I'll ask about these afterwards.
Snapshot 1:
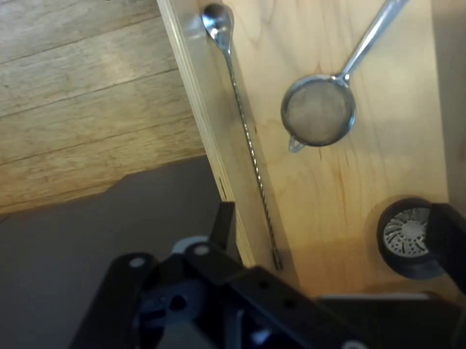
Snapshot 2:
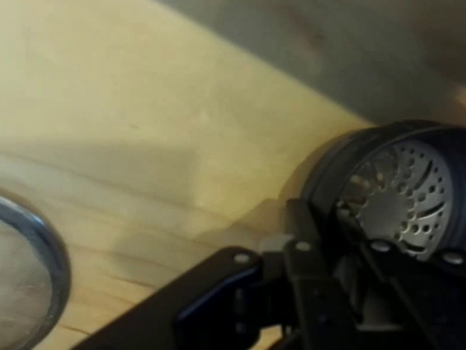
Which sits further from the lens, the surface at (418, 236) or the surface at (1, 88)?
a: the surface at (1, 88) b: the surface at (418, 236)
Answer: b
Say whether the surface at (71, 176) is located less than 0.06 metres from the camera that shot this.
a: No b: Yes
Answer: a
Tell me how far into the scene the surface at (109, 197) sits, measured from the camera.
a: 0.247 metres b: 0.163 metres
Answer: b
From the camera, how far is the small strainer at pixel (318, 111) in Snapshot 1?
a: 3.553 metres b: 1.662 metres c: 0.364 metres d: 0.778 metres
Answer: c
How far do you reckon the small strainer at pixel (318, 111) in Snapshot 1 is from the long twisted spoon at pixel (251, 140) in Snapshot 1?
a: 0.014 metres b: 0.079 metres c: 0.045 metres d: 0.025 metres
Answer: b
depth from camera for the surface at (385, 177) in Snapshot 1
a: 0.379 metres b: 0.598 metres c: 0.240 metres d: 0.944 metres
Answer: a
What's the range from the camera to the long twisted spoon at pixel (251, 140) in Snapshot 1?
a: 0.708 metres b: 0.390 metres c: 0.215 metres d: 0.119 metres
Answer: b
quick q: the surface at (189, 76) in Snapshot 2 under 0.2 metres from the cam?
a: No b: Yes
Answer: b
